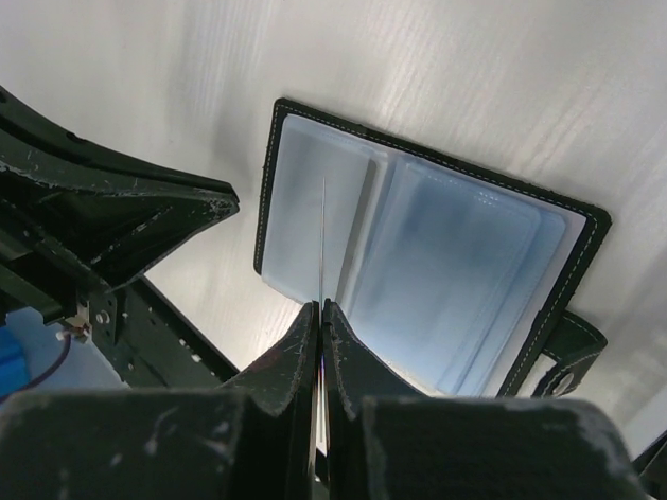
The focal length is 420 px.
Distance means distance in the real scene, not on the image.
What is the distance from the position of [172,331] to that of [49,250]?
0.561 ft

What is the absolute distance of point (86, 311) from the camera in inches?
16.16

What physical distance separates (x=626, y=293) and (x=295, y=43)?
0.576 feet

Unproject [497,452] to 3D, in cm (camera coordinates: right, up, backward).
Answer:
(1.2, -1.5, -3.1)

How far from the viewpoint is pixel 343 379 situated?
0.261ft

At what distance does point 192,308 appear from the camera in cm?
31.5

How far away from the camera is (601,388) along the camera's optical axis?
15.9cm

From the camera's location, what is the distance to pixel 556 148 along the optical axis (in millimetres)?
147

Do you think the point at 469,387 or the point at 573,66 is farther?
the point at 469,387

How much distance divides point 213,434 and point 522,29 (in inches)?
6.40

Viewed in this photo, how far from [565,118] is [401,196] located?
6.6 cm

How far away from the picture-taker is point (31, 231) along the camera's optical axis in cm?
17.3

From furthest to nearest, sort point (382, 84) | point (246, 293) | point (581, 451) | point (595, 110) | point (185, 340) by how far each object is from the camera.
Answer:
point (185, 340) → point (246, 293) → point (382, 84) → point (595, 110) → point (581, 451)

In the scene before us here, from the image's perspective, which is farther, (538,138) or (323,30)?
(323,30)

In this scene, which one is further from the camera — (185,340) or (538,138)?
(185,340)

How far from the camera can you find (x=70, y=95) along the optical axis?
0.337m

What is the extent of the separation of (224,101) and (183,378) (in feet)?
0.757

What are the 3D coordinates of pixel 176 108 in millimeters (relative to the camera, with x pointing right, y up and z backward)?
(-100, 90, -263)

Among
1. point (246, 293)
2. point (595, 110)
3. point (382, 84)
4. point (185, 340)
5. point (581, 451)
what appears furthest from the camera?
point (185, 340)

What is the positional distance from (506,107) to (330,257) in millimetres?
104

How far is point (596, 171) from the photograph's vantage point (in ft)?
0.465

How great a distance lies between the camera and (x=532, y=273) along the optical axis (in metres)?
0.157

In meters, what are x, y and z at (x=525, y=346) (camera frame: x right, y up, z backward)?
(0.079, -0.040, -0.170)
